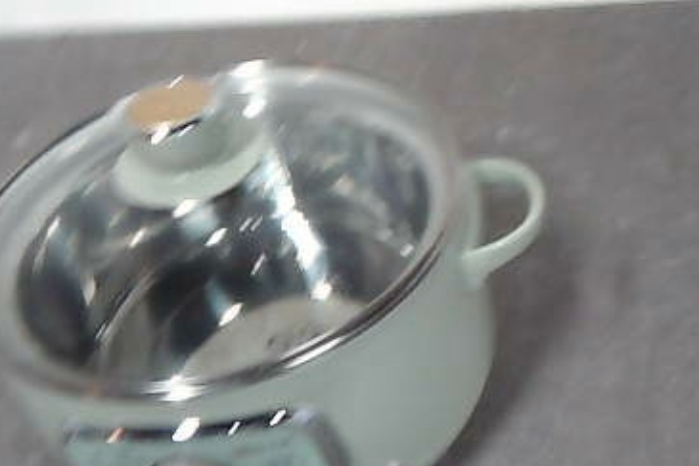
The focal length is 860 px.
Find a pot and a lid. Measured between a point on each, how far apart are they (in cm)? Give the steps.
Pot: pixel (225, 292), depth ≈ 52.1 cm
Lid: pixel (225, 225), depth ≈ 49.8 cm
Difference across the image ≈ 3.8 cm
Depth difference = 52.1 - 49.8 = 2.3 cm
Straight-line distance = √(difference across the image² + depth difference²) = √(3.8² + 2.3²) = 4.4 cm
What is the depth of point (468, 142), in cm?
63.5
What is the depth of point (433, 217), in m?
0.392
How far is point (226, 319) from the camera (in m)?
0.523
